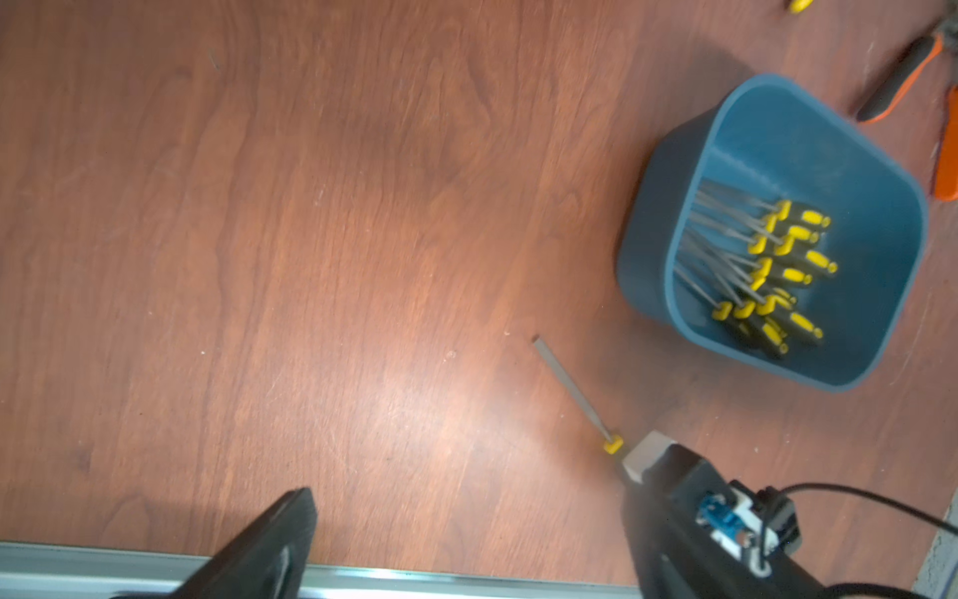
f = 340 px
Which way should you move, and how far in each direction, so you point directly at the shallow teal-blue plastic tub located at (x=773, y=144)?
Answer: Right by 9.5 inches, up by 3.0 inches
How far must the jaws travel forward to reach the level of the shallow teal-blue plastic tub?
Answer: 9.1 inches
